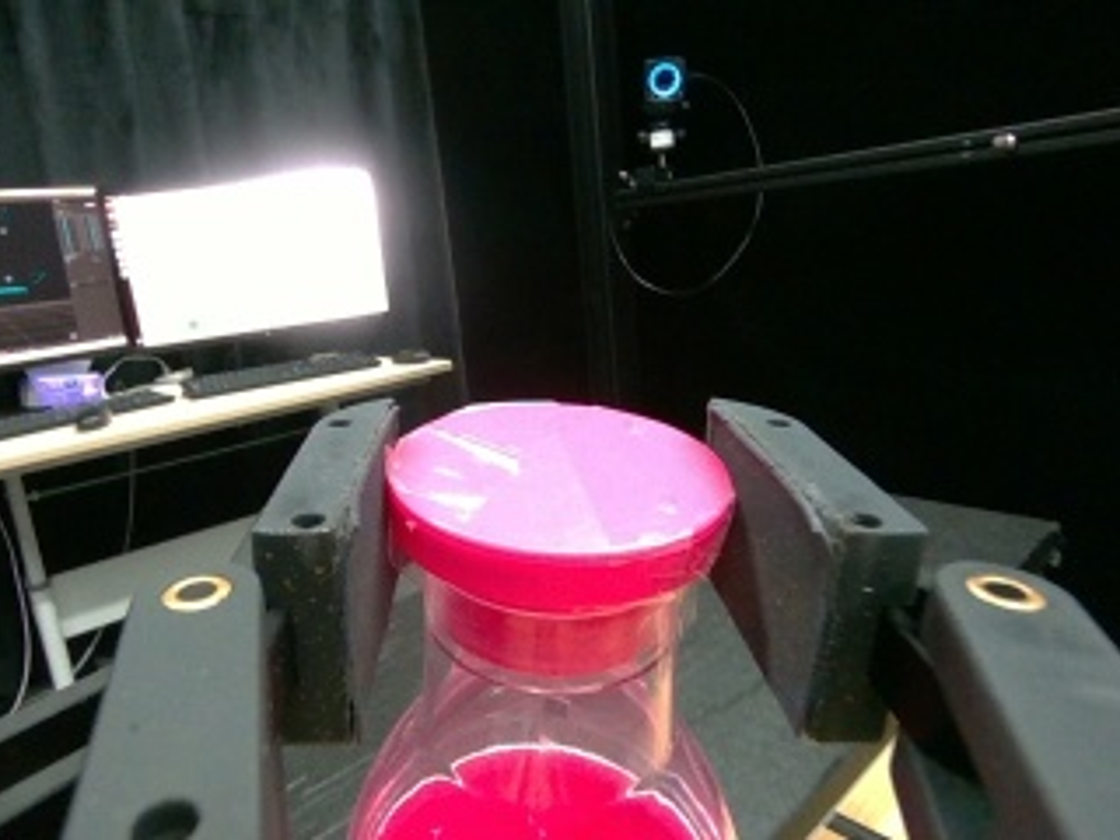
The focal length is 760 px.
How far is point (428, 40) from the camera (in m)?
1.296
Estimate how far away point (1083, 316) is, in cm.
101.6
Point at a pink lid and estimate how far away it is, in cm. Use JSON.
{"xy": [561, 502], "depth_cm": 8.2}
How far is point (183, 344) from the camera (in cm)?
175.3
